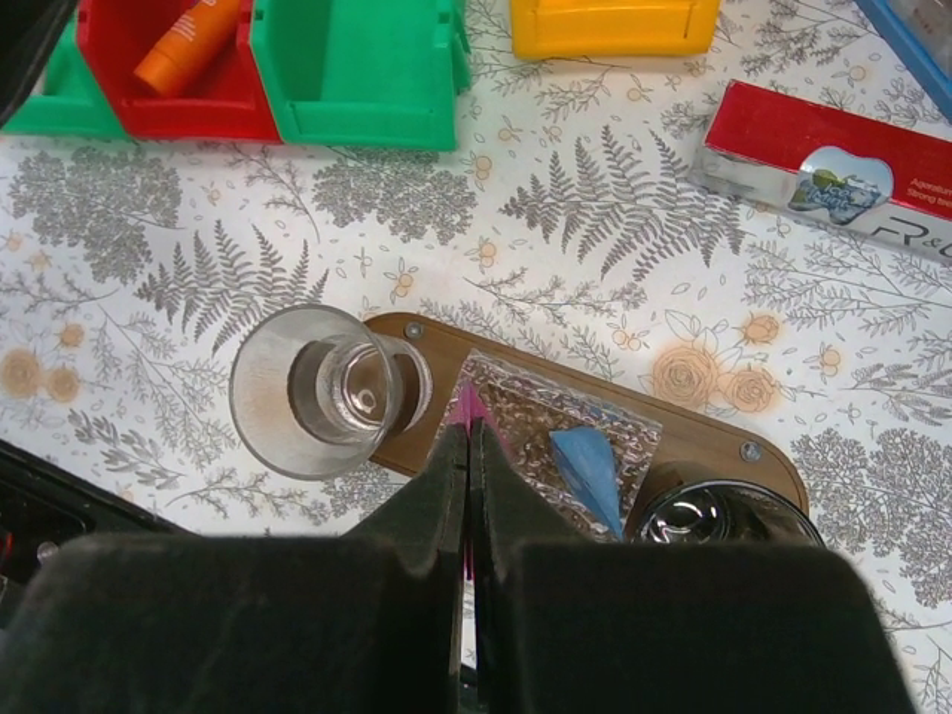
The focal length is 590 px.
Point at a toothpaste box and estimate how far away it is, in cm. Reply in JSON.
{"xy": [824, 164], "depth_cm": 31.9}
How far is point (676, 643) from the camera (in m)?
0.031
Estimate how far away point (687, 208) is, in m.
0.375
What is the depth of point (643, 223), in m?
0.380
